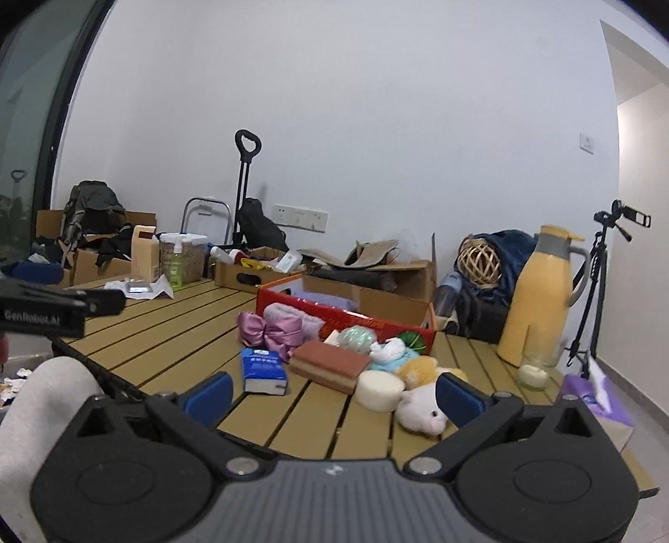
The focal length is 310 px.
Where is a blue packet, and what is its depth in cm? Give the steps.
Pixel: (264, 370)
Edges: (242, 370), (286, 373)
Size in pixels = √((286 − 242)² + (373 − 370)²) = 44 px
True size ≈ 5.4 cm
Depth = focal length × true size ÷ size in pixels = 310 × 5.4 ÷ 44 = 38.0 cm
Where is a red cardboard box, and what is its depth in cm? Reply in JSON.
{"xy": [343, 320], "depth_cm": 52.6}
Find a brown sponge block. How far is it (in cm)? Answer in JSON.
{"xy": [330, 364], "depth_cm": 41.5}
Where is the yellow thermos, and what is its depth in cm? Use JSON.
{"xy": [537, 297], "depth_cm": 53.9}
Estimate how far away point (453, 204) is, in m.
1.190
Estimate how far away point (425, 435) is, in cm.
32.6
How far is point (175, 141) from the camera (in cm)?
136.7
